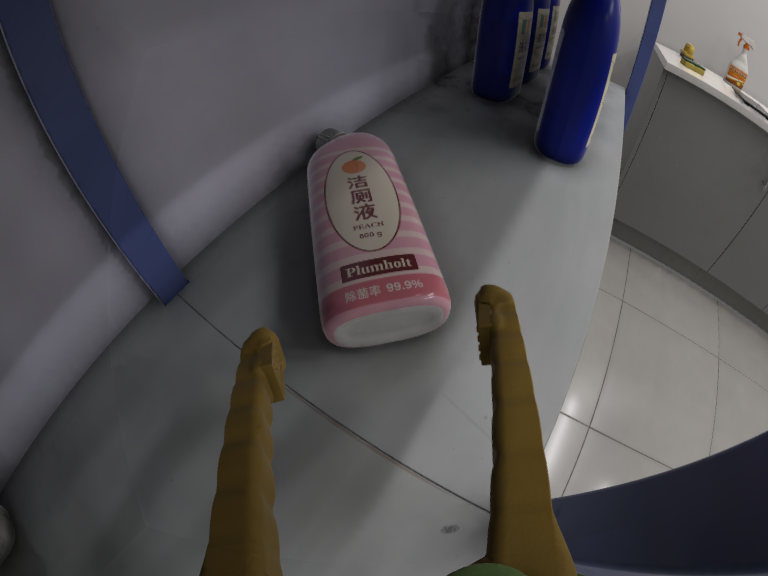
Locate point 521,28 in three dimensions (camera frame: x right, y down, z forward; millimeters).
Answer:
(192, -362, 373)

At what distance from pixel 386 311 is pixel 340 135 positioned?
8.65 inches

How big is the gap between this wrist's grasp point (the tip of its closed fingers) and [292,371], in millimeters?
89

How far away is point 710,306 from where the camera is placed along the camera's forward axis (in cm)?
122.7

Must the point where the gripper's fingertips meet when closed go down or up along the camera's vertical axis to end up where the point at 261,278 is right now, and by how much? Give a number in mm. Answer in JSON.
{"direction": "up", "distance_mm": 28}

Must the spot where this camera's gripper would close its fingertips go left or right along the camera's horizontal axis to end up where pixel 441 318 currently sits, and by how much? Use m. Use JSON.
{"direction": "right", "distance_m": 0.040}

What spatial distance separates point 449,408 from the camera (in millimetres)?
212

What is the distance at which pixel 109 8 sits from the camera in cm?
12.0

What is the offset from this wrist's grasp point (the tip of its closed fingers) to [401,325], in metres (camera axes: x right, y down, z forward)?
(0.015, 0.004, 0.054)

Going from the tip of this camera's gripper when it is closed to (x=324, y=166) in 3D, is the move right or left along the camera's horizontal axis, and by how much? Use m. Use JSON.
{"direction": "left", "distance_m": 0.047}

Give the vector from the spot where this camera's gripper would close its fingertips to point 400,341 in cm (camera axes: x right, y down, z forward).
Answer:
(1.5, 1.7, 7.0)

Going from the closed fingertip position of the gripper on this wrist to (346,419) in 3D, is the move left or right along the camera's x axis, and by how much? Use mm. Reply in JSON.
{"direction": "left", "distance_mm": 20}

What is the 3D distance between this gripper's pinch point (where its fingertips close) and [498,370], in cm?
8.1

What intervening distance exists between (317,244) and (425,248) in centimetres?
7.5

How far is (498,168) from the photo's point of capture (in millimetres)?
363

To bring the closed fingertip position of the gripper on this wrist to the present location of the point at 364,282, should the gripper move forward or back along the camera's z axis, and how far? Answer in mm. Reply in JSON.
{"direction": "forward", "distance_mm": 37}

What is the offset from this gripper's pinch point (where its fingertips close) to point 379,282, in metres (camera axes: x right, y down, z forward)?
(0.001, -0.024, 0.036)

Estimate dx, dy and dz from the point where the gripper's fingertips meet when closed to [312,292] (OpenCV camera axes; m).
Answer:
(-0.052, -0.017, 0.095)

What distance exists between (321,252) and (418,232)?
0.068 m

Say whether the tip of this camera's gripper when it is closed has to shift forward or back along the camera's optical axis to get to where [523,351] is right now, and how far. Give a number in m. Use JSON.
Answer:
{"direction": "back", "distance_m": 0.064}
